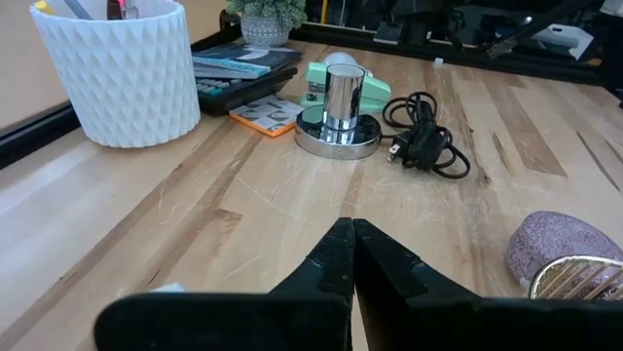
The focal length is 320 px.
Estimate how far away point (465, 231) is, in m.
0.26
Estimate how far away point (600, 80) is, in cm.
57.8
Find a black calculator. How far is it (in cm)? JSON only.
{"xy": [226, 94], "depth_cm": 35.9}
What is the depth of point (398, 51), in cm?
64.1
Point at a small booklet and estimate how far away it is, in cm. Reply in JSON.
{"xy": [269, 115], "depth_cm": 38.6}
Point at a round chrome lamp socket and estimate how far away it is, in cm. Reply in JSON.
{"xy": [338, 133], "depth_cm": 33.9}
